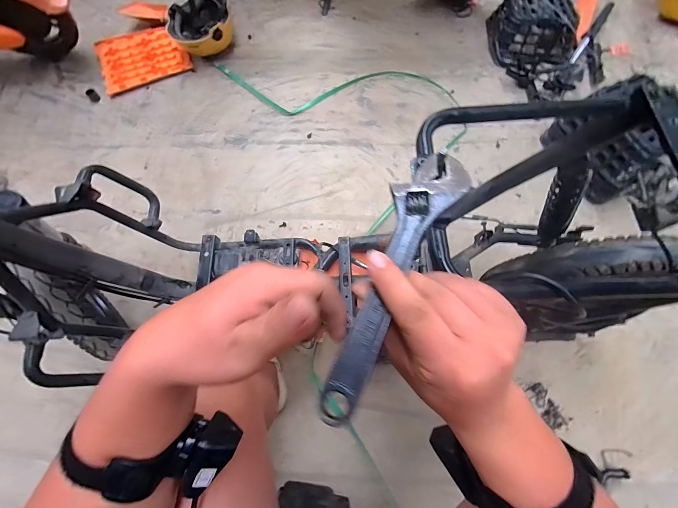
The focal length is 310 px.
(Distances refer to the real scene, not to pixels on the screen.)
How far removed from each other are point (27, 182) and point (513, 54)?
181.1 centimetres

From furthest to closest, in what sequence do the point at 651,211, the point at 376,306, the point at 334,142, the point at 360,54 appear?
the point at 360,54 > the point at 334,142 > the point at 651,211 > the point at 376,306

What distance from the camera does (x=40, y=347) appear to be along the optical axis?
1.367 feet

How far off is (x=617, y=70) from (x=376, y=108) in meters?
0.936

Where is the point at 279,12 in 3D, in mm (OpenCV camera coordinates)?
(-251, -1016, 1295)

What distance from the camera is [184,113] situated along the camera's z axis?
1127 mm

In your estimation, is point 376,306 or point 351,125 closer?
point 376,306

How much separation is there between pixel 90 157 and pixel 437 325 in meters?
1.288

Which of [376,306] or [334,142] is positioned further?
[334,142]

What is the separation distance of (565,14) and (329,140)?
1030 millimetres

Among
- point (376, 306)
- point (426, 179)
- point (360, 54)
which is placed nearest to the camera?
point (376, 306)

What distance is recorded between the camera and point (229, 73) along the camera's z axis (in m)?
1.187

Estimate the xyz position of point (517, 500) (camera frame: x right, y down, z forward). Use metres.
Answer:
(0.128, 0.178, 0.221)

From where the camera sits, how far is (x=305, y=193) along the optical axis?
40.20 inches

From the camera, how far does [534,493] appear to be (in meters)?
0.217

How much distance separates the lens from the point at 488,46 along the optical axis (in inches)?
48.64

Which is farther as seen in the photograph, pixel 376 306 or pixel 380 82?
pixel 380 82

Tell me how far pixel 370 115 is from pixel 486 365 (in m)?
1.106

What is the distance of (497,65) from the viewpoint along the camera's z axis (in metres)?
1.189

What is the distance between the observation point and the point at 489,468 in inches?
9.02

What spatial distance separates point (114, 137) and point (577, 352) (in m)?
1.610

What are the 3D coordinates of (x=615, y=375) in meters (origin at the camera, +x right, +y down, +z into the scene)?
(0.729, 0.322, 0.812)

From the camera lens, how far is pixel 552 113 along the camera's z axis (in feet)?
1.121
